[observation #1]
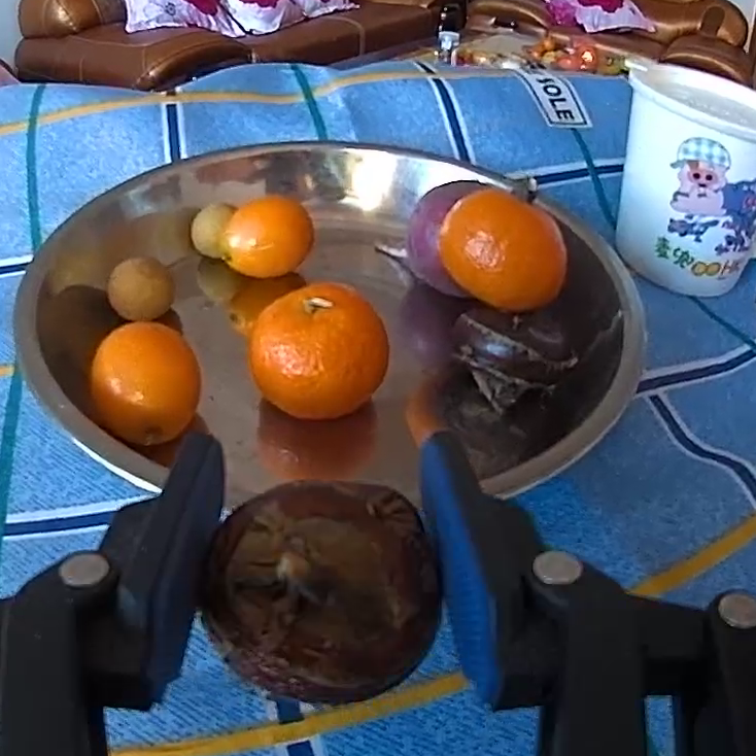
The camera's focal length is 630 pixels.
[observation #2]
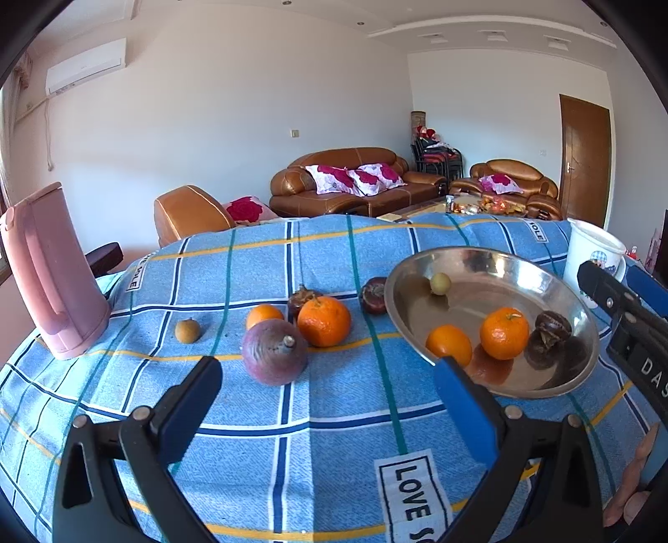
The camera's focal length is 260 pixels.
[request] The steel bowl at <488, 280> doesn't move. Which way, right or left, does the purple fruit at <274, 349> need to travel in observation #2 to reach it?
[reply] Right
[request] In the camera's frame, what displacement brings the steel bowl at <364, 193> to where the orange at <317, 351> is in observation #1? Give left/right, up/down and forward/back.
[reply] Left by 2.4 centimeters, down by 7.0 centimeters, back by 13.3 centimeters
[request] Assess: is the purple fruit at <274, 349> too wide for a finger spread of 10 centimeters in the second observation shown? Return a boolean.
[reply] False
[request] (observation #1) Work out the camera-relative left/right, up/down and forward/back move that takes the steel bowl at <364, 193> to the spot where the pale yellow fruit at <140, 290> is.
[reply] Left by 9.6 centimeters, down by 5.1 centimeters, back by 8.0 centimeters
